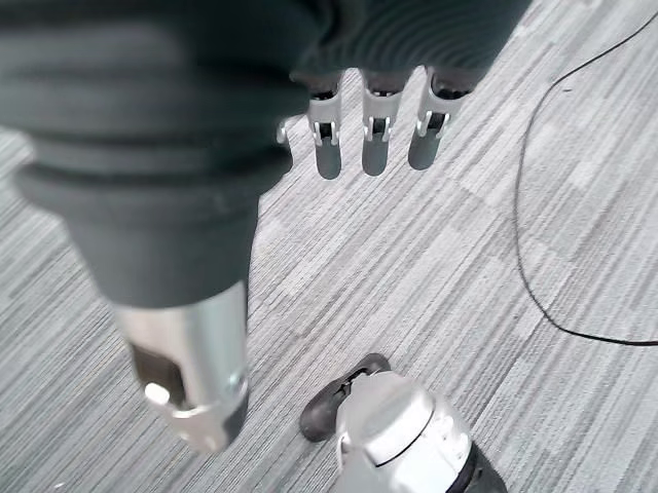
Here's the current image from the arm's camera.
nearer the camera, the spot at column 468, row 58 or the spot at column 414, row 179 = the spot at column 468, row 58
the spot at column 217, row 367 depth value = 0.077 m
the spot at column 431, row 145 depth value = 0.168 m
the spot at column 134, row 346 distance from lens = 0.073 m
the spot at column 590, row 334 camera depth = 0.586 m
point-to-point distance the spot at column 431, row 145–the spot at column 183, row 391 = 0.158 m
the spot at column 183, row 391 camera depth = 0.077 m
